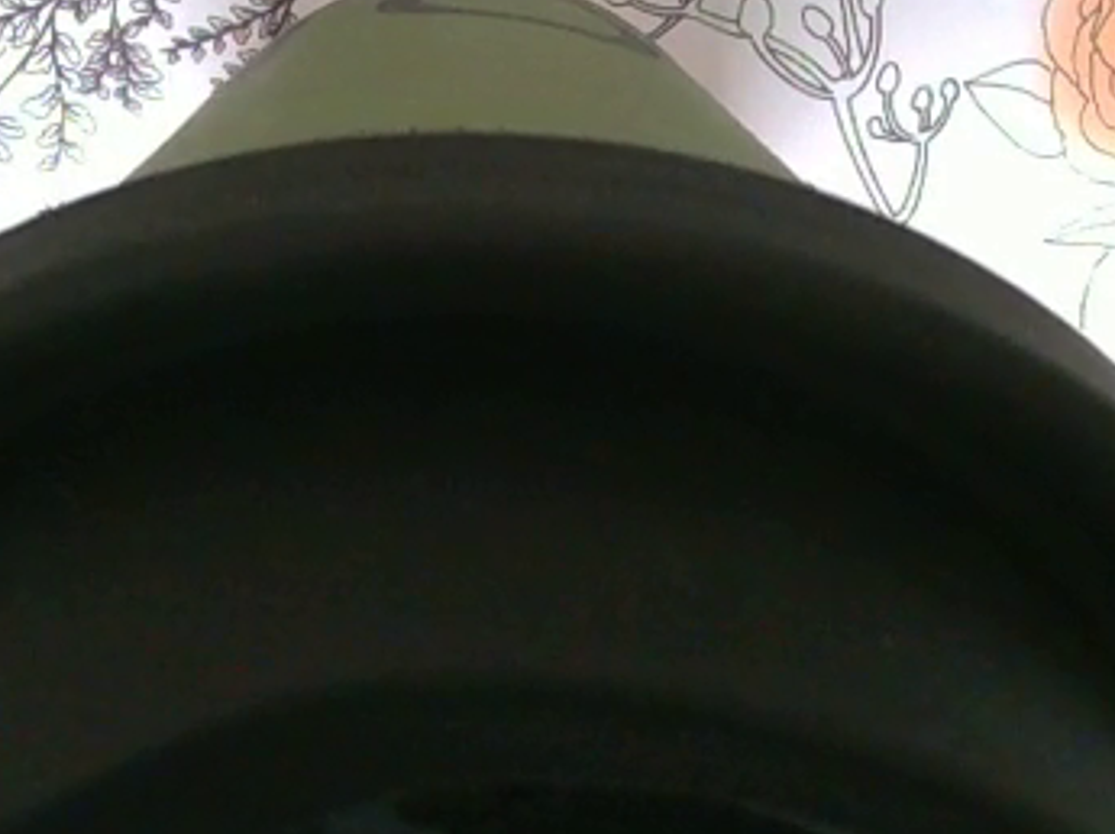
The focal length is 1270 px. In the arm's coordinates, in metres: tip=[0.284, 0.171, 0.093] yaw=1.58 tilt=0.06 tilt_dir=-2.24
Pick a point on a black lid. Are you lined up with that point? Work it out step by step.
Black lid: at (463, 551)
Going straight down, the gripper lands at: (474, 284)
Error right in the image ~ 0.001 m
Error up in the image ~ 0.037 m (as if seen from straight overhead; perspective puts the point's pixel below the landing spot)
Image right, in the arm's axes = (cos(yaw), sin(yaw)) = (cos(1.58), sin(1.58)) = (-0.009, 1.000)
Image up, in the arm's axes = (-sin(yaw), cos(yaw)) = (-1.000, -0.009)
Move = error right * image right + error up * image up = 0.001 * (-0.009, 1.000) + 0.037 * (-1.000, -0.009) = (-0.037, 0.001) m
Goal = tip + move = (0.284, 0.171) + (-0.037, 0.001) = (0.247, 0.172) m
Distance to move = sqrt((-0.037)**2 + 0.001**2) = 0.037 m
Lined up (within 0.02 m)? 0.037 >= 0.02, so no
